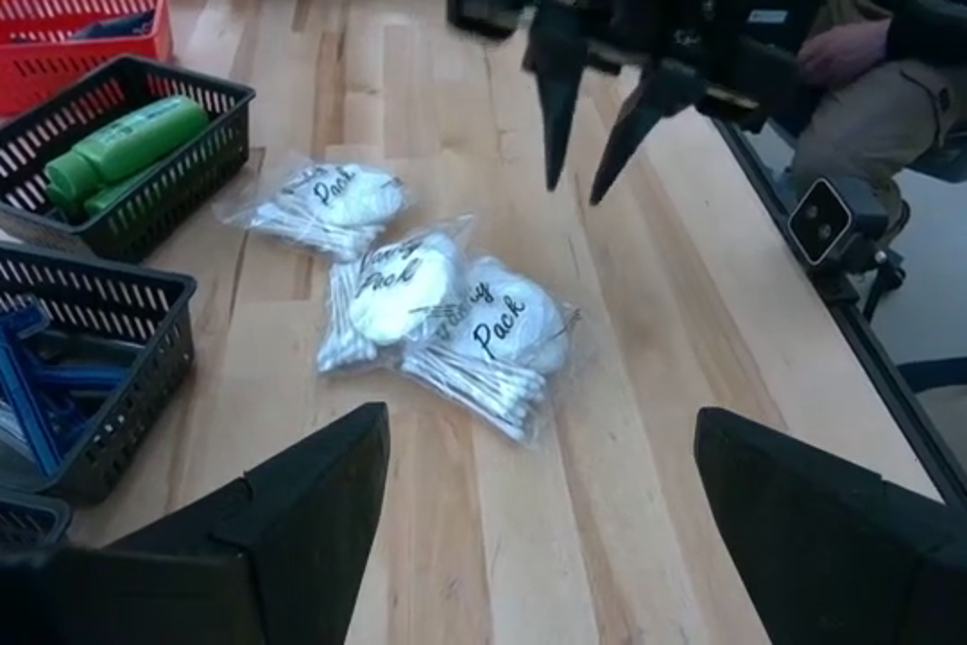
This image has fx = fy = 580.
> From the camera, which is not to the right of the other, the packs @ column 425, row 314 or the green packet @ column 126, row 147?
the green packet
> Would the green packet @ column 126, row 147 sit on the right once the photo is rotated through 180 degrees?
yes
